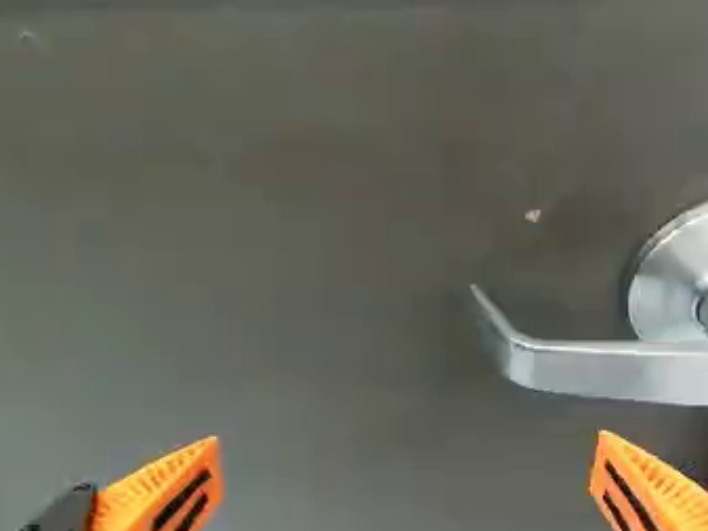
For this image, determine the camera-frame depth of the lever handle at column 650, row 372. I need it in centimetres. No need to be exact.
Somewhere near 18 centimetres.
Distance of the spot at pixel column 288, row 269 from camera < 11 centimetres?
No
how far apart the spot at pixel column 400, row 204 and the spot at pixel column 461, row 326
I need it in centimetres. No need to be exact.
About 8 centimetres, straight-line.
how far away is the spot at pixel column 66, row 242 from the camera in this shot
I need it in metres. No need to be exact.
I'd say 0.30 metres.
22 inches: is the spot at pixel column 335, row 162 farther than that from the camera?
No
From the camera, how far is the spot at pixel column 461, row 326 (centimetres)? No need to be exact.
It's about 27 centimetres away.
